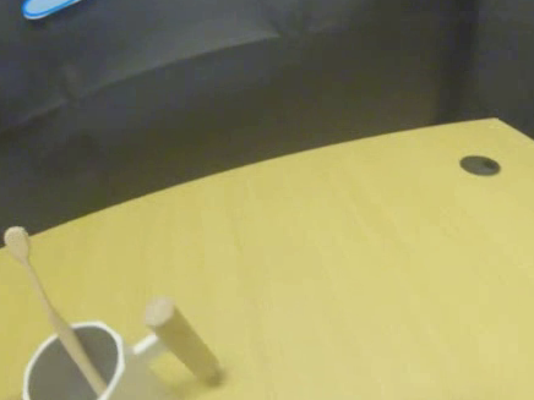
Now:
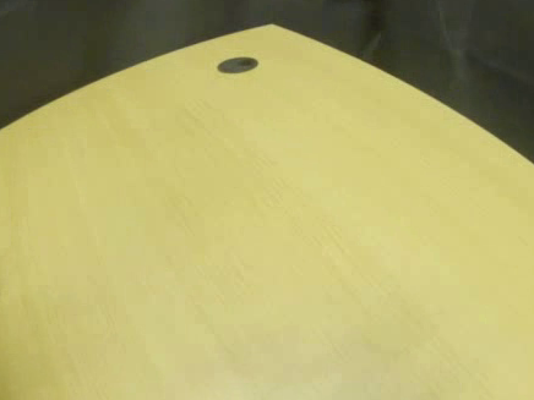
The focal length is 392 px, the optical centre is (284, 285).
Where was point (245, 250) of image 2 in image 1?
out of view
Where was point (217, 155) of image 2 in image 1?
[495, 268]
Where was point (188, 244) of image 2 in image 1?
[478, 366]
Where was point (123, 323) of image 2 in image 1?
out of view
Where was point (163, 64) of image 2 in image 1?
[403, 143]
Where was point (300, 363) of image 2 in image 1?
out of view
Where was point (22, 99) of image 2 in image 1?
[241, 145]
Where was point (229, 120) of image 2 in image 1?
[497, 227]
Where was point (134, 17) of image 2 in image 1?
[371, 84]
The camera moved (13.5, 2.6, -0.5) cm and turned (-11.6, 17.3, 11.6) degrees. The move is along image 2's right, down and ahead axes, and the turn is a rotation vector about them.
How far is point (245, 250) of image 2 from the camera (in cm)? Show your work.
Match in image 1: out of view, so can't triangulate
Estimated depth ≈ 28.7 cm
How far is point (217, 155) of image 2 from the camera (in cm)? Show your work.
Match in image 1: (495, 268)
Lens distortion: too large to triangulate
Estimated depth ≈ 34.4 cm
